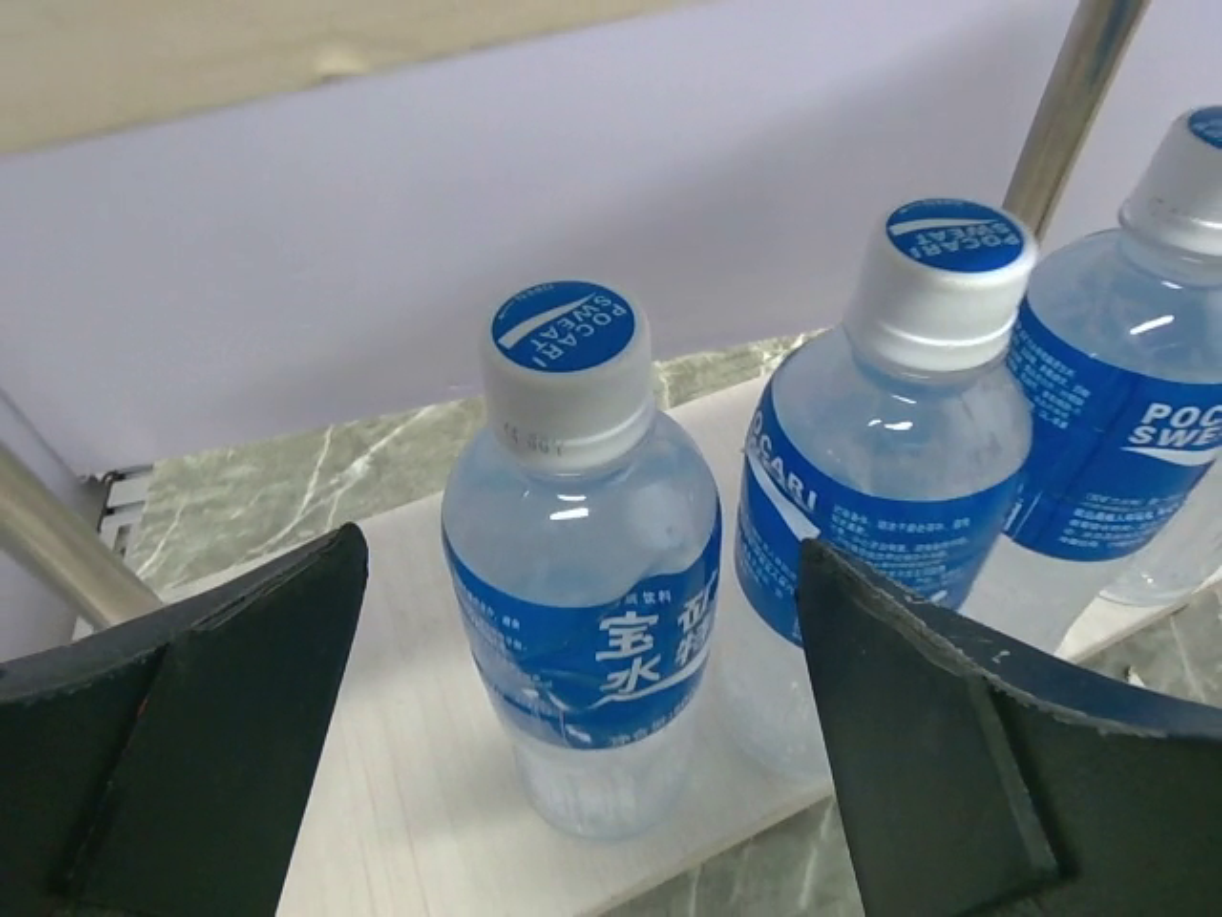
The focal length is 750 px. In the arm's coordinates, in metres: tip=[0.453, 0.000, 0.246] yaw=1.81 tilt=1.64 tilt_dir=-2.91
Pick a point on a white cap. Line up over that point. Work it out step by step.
White cap: pixel (566, 362)
Where the gripper would land: (578, 552)
Error right in the picture: about 0.002 m
Error up in the picture: about 0.007 m
Picture right, in the arm's axes = (cos(yaw), sin(yaw)) = (cos(1.81), sin(1.81)) = (-0.237, 0.972)
Picture up, in the arm's axes = (-sin(yaw), cos(yaw)) = (-0.972, -0.237)
Move = error right * picture right + error up * picture up = 0.002 * (-0.237, 0.972) + 0.007 * (-0.972, -0.237) = (-0.007, 0.000) m
Target = tip + move = (0.453, 0.000) + (-0.007, 0.000) = (0.446, 0.000) m
Length of the move = sqrt((-0.007)^2 + 0.000^2) = 0.007 m
Already lined up (within 0.02 m)? 0.007 < 0.02, so yes
